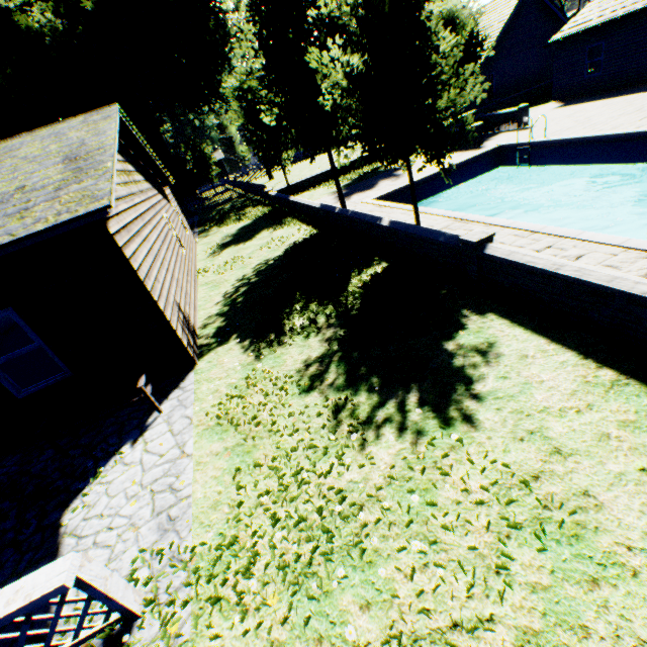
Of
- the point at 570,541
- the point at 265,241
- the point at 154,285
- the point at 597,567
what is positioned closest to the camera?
the point at 597,567

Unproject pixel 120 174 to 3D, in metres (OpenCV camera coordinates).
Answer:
(-5.30, -3.90, 8.45)

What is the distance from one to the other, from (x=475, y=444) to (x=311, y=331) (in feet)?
13.0

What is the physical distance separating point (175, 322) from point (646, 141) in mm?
16014

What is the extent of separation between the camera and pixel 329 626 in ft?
9.00

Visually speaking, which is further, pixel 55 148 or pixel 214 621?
pixel 55 148

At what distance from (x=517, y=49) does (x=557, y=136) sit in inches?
809

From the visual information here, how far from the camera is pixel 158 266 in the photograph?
7.79 m

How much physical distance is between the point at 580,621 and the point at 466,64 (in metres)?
27.3

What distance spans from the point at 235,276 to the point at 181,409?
671 centimetres

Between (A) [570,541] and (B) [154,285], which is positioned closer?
(A) [570,541]

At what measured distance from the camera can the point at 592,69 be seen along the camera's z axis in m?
22.2

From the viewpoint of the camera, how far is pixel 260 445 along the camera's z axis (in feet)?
15.3

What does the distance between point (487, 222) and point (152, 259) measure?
27.9 ft

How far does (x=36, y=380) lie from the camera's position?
30.7 ft

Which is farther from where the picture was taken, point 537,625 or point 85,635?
point 85,635

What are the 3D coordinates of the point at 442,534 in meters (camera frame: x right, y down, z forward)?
(1.12, 1.98, 3.04)

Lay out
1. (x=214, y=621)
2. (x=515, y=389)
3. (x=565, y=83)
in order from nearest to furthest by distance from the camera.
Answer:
(x=214, y=621) → (x=515, y=389) → (x=565, y=83)

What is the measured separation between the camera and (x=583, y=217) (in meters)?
11.7

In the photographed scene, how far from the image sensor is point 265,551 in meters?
3.42

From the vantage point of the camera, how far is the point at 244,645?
9.23ft

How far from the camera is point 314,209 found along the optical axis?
14.3 m

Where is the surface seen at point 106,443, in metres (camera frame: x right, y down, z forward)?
(-3.91, 2.16, 5.84)
